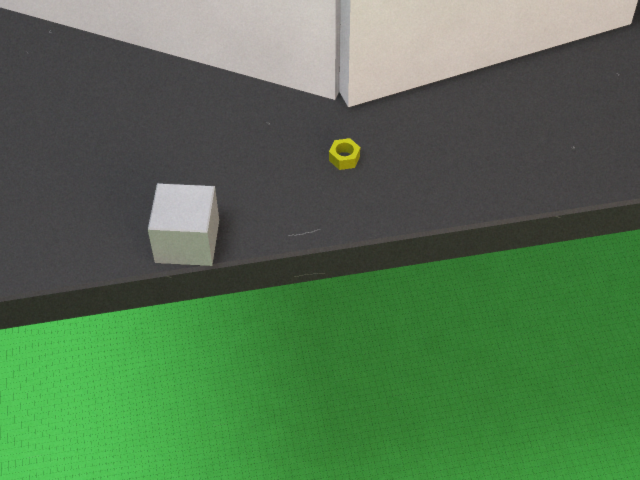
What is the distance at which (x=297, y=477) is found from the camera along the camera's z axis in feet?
5.022

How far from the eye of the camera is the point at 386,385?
1.617 m

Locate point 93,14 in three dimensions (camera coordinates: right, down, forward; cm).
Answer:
(-14.4, -14.3, 69.9)

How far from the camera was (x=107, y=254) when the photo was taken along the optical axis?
0.607m

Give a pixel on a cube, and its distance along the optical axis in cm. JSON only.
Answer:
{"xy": [184, 224], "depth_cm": 57.9}

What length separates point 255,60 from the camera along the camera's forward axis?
676 mm

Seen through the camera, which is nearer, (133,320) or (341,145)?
(341,145)

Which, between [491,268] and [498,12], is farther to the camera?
[491,268]

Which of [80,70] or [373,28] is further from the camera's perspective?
[80,70]

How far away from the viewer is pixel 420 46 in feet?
2.137

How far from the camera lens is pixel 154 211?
584 mm

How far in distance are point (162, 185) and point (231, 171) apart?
0.059m

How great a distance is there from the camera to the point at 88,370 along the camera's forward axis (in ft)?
5.365

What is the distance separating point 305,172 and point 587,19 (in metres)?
0.208

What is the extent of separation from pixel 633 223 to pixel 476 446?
3.159 ft

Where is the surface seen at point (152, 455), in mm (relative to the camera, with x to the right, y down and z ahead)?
(-236, 304, 1552)

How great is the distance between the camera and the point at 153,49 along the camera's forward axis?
704 millimetres

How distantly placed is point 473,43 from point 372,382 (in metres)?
1.008
